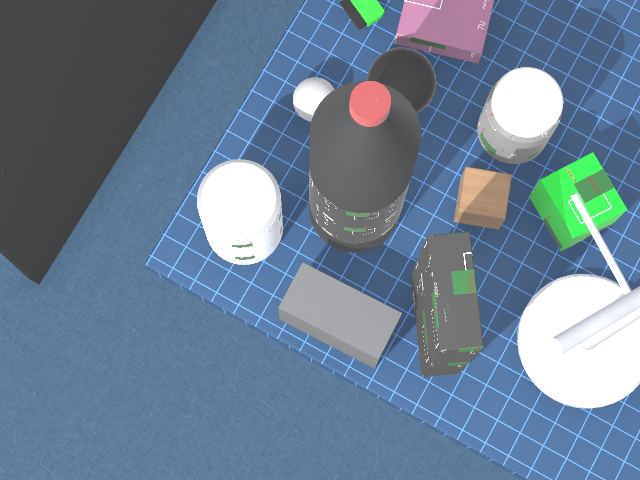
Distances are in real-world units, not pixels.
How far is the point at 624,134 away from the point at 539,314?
20.5cm

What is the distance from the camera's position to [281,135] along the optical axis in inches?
48.75

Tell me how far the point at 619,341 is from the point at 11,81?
79.8cm

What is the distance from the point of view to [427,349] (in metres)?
1.113

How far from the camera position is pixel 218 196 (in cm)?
111.0

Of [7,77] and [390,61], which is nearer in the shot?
[390,61]

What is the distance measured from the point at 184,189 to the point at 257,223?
3.344 ft

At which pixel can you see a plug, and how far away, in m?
(363, 11), 1.259 m

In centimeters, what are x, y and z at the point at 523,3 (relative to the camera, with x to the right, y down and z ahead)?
(20.5, -23.8, 127.3)

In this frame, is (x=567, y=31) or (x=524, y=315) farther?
(x=567, y=31)

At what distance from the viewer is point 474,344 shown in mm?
1019

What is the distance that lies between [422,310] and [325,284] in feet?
0.296

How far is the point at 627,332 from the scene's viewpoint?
1184 millimetres

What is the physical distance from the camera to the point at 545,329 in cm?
118.3

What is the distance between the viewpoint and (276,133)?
1.239 m

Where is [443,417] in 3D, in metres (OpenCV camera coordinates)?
(0.115, 0.165, 1.178)

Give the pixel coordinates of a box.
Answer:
[561, 204]

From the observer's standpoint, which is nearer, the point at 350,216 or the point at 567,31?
the point at 350,216

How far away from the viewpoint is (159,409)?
2024 mm
